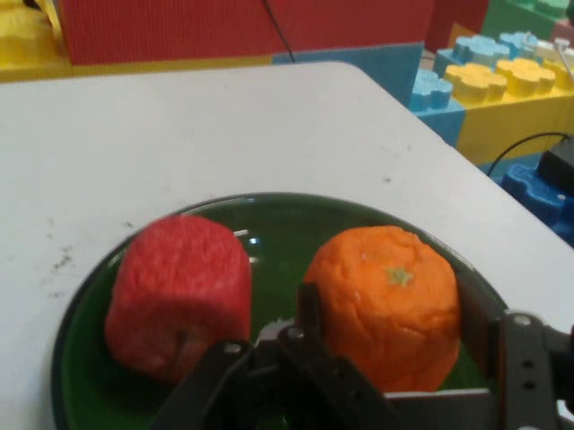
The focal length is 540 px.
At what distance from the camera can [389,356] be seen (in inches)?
6.41

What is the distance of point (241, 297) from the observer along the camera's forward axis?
25.4 centimetres

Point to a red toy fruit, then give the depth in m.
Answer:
(179, 291), 0.234 m

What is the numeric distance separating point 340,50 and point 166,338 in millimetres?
755

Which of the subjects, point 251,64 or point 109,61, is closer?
point 109,61

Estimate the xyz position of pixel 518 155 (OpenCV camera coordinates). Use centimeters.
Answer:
(52.4, -13.6, 124.6)

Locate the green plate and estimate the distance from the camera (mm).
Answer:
(278, 228), 347 mm

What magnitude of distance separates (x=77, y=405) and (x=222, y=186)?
0.690 feet

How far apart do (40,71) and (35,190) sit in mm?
444

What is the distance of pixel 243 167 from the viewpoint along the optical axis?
432mm

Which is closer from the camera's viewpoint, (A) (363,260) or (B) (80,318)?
(A) (363,260)

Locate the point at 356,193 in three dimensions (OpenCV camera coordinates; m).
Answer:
(0.052, -0.016, 0.418)

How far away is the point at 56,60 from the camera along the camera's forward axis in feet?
2.546

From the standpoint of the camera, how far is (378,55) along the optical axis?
95.2cm

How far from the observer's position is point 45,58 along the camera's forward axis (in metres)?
0.764

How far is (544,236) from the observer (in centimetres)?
40.1

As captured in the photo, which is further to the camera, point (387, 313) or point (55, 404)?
point (55, 404)

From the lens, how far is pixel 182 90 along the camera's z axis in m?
0.525

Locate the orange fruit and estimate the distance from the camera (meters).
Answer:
(385,300), 0.165 meters

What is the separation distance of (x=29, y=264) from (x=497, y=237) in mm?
312
